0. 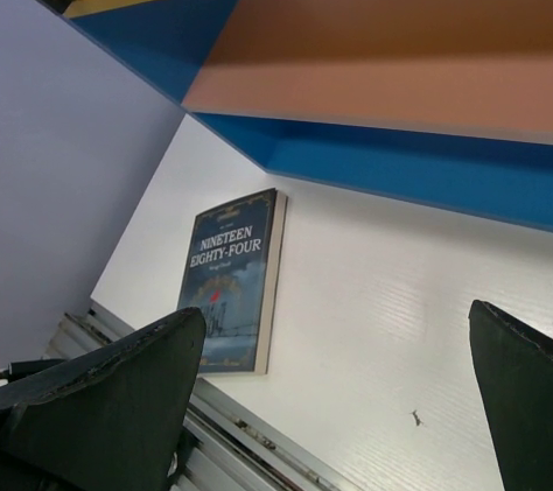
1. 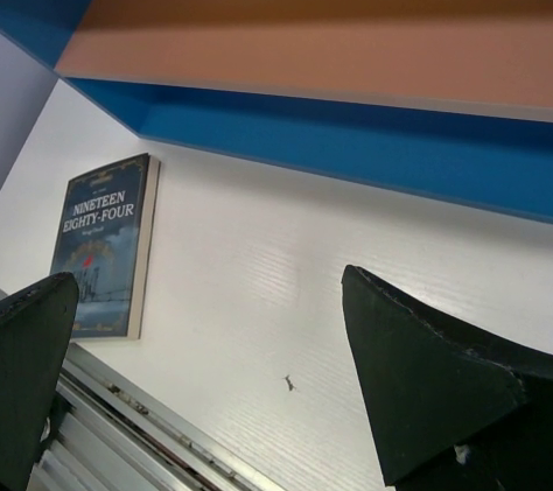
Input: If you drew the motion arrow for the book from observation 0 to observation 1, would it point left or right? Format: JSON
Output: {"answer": "left"}
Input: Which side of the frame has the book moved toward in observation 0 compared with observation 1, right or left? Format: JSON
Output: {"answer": "right"}
